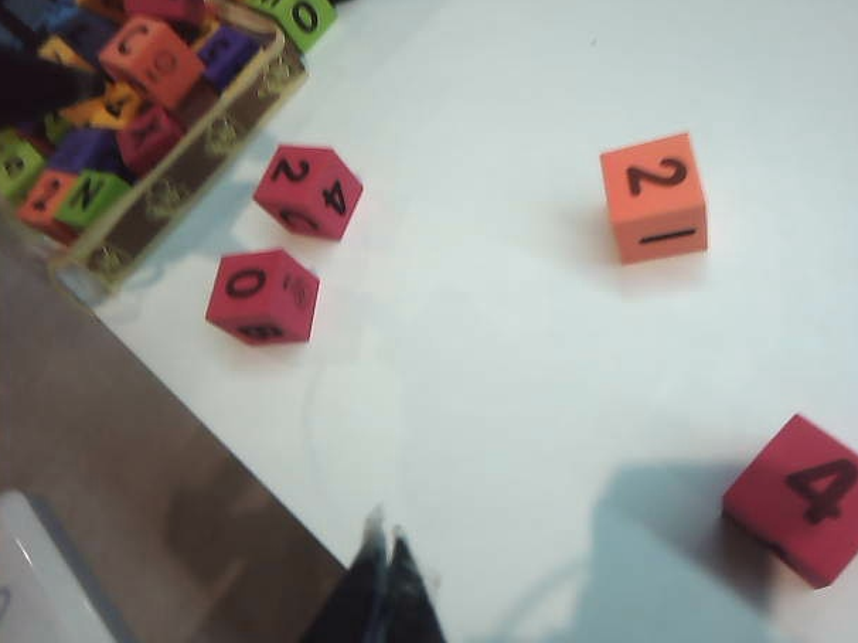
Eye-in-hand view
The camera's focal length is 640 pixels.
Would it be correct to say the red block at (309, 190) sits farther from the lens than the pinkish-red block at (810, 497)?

yes

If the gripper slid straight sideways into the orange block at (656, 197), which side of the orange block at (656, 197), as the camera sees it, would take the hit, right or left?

left

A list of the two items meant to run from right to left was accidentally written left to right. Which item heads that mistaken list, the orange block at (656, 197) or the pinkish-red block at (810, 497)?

the orange block

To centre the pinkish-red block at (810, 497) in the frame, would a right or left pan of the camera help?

right

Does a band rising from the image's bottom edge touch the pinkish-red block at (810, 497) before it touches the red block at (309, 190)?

yes

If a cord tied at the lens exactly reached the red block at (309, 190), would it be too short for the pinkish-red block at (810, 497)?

no

